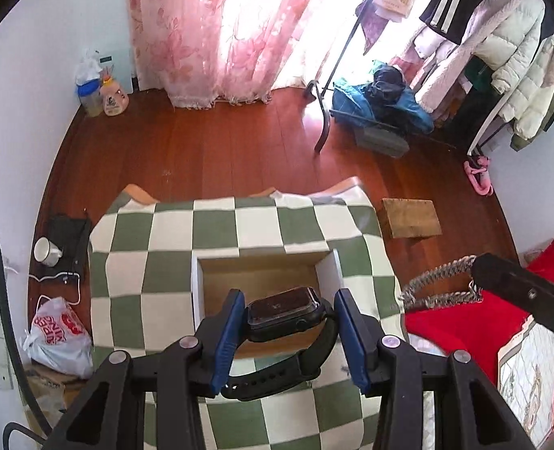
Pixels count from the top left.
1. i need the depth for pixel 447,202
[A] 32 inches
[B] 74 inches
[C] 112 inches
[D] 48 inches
D
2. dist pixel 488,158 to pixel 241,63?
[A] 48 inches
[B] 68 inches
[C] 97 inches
B
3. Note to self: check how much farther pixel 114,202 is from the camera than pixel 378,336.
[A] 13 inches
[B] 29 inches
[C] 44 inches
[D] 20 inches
A
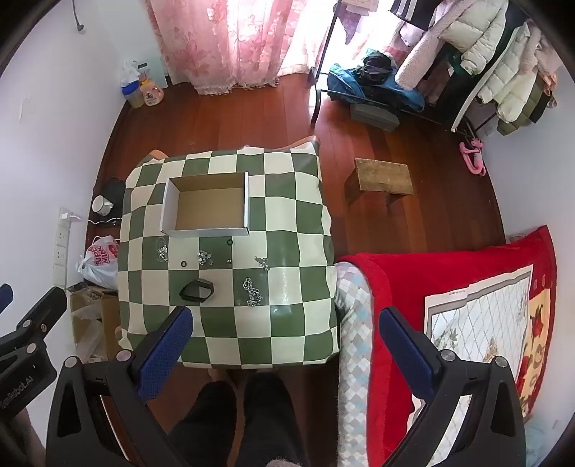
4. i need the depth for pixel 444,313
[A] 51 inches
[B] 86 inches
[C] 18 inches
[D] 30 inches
C
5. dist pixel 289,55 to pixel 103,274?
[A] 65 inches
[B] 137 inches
A
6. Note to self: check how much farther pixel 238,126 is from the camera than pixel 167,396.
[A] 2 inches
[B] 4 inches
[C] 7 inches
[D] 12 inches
D
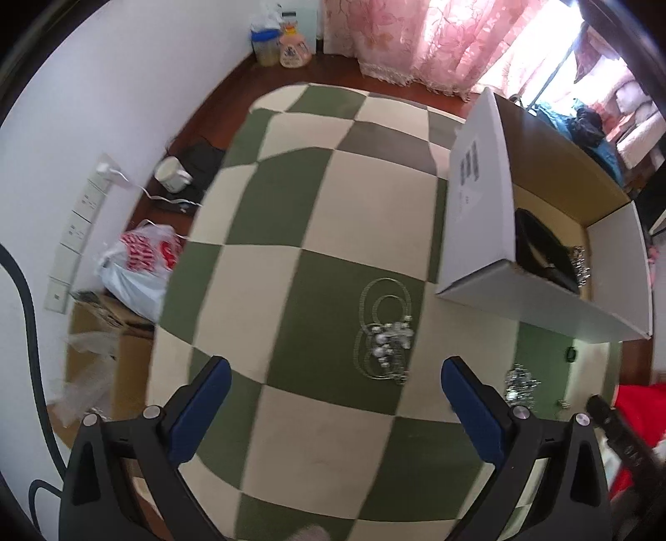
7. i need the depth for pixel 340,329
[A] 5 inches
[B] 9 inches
A
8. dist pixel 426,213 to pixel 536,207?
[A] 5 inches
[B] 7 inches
A
